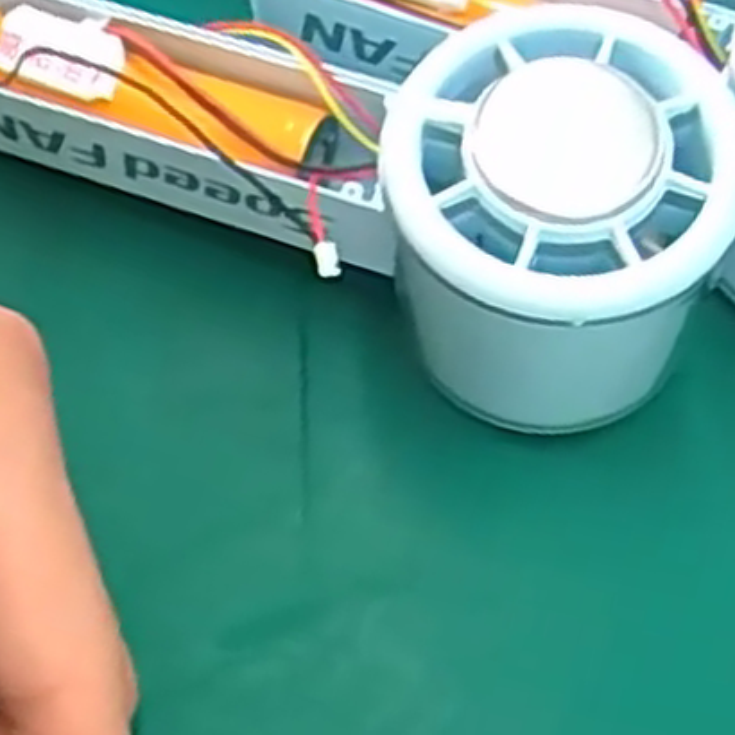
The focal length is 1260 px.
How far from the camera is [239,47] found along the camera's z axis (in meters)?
0.229

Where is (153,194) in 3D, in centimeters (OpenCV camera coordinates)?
(-4.1, -3.3, 24.2)

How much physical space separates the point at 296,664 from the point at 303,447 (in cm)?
3.9

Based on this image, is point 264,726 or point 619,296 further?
point 264,726

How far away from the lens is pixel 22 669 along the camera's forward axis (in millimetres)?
176

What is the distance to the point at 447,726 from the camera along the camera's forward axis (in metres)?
0.221

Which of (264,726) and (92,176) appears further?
(92,176)

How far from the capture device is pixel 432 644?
226mm

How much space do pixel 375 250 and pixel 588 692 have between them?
88 millimetres

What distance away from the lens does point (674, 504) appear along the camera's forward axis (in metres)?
0.238

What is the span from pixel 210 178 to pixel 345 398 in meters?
0.048

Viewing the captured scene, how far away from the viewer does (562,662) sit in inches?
8.91

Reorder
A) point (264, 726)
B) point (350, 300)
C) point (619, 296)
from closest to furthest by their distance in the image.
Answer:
point (619, 296), point (264, 726), point (350, 300)

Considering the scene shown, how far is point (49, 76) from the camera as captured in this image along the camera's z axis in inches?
9.01

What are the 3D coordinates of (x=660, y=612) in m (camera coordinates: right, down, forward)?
(0.053, 0.044, 0.231)

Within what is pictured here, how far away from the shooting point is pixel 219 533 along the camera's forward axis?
0.231 m

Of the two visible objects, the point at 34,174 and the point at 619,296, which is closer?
the point at 619,296

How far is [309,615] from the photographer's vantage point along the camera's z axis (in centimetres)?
22.7

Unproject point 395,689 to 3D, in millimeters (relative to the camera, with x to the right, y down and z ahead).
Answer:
(5, 56, 223)

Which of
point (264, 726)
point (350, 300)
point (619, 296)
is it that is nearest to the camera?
point (619, 296)

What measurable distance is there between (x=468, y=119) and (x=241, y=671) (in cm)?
10.2

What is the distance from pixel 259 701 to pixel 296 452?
4.5 cm

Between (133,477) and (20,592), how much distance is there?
62mm
